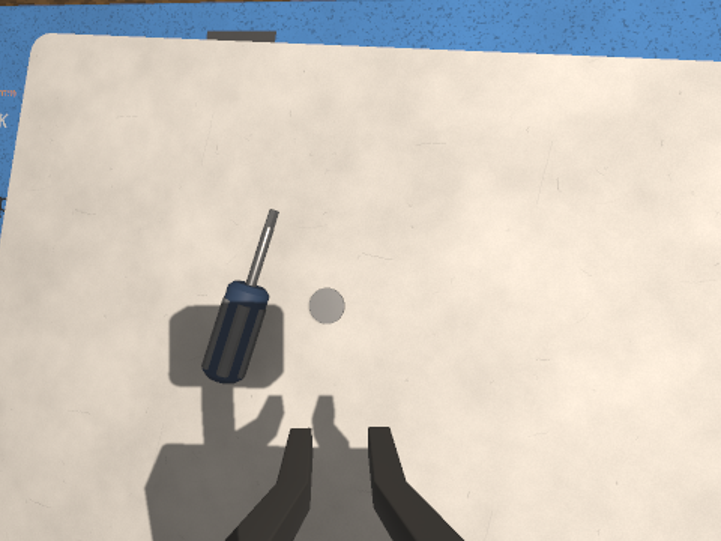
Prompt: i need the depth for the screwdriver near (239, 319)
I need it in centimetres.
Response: 21 centimetres

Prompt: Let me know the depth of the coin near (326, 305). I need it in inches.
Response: 9 inches

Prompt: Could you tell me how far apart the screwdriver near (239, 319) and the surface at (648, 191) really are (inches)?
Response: 8 inches

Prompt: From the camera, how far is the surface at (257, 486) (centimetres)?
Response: 23 centimetres

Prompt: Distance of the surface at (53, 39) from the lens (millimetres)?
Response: 261 millimetres

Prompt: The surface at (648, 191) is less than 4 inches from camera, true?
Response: No

